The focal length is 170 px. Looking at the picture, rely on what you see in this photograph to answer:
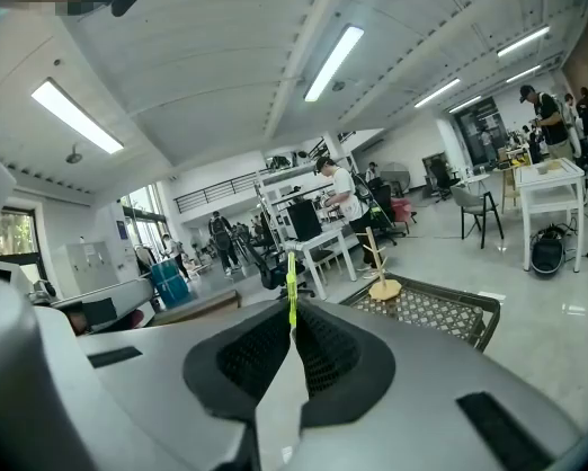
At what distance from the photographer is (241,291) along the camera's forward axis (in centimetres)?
323.0

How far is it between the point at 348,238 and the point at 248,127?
2.98 m

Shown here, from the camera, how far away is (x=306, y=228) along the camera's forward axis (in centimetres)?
213.5

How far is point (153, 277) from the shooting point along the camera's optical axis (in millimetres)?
3237

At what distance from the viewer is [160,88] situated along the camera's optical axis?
3.742 ft

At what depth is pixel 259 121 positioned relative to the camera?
2.62 metres

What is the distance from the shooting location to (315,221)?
216.7 cm

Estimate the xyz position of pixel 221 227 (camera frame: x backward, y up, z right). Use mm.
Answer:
(-4119, 192, -1834)

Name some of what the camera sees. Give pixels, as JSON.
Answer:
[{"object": "star stick", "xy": [292, 280]}]

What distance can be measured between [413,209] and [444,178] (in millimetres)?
1234

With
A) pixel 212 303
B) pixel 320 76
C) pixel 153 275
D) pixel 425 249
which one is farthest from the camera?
pixel 153 275

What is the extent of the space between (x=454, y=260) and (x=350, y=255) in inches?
69.08

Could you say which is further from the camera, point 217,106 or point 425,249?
point 425,249

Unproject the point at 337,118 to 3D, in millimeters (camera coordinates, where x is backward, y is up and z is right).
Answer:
(-3435, 2763, 1035)

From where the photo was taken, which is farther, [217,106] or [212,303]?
[212,303]

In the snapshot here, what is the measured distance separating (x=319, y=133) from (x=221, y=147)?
2223 millimetres

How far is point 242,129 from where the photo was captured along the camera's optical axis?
8.727ft

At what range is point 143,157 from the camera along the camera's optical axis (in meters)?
2.13
